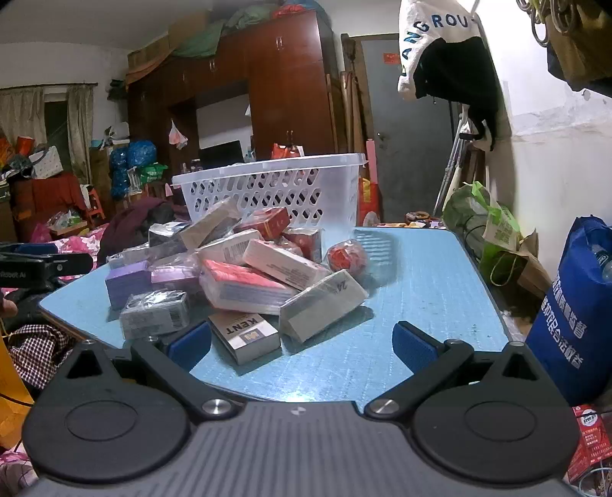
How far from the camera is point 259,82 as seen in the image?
2344 millimetres

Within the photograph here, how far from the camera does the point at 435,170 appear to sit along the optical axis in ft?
7.93

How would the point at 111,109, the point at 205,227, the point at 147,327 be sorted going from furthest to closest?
1. the point at 111,109
2. the point at 205,227
3. the point at 147,327

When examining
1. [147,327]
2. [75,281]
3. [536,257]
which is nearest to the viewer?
[147,327]

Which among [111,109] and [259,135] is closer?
[259,135]

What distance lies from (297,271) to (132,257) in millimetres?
231

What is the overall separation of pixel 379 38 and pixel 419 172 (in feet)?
4.90

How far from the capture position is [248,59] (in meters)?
2.28

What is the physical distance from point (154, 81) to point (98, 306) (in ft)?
11.84

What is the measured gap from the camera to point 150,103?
2812 millimetres

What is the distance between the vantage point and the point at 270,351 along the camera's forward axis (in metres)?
0.20

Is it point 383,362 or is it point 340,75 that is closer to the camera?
point 383,362

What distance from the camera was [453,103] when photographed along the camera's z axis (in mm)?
2159

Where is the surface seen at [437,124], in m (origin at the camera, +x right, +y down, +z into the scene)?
(1.272, -1.225, 2.263)

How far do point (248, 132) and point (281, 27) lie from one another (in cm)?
131.3

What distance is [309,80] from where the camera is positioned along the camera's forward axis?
2203mm

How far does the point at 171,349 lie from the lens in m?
0.09

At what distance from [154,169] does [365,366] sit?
3363 millimetres

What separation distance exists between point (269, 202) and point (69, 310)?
0.31m

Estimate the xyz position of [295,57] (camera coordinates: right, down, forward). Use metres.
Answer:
(-0.063, -1.797, 2.154)

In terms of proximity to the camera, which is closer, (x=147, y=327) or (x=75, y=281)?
(x=147, y=327)

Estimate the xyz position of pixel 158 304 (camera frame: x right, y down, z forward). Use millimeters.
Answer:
(-126, 43, 224)

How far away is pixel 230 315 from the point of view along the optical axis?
0.746ft
